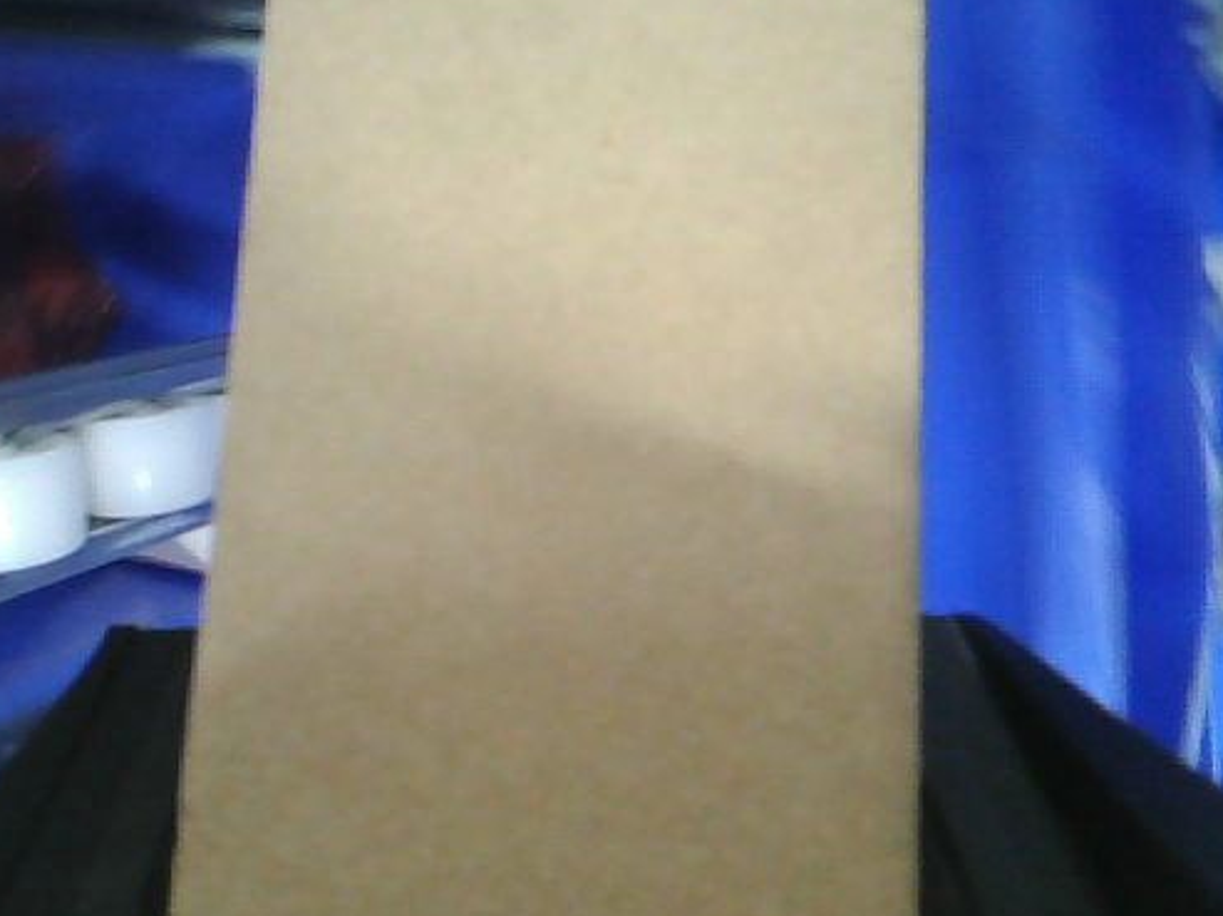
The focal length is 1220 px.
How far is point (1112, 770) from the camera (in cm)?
7.9
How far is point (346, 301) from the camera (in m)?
0.084
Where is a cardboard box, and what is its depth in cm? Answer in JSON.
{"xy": [564, 438], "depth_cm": 8.4}
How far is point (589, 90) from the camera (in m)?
0.087
